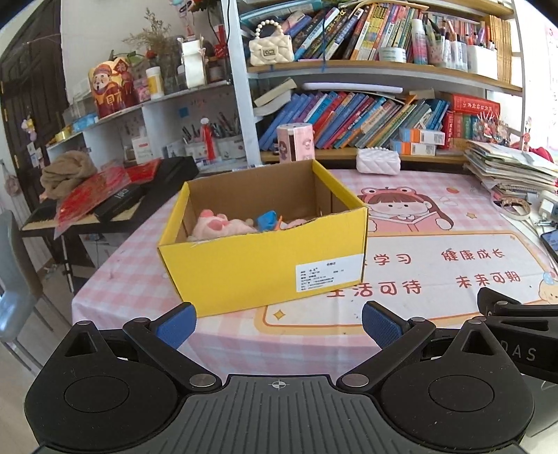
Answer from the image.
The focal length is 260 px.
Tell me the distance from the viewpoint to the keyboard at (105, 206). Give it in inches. 24.9
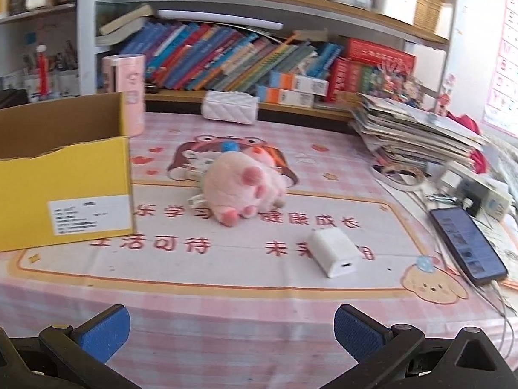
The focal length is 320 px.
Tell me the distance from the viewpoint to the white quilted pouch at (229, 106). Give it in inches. 26.4
